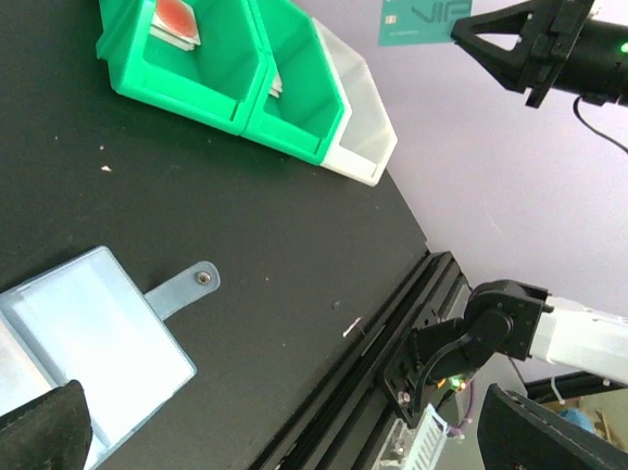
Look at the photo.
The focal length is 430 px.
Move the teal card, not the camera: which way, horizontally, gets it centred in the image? Left
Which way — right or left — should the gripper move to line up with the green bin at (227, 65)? Left
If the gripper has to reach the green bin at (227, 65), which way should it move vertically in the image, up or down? Up
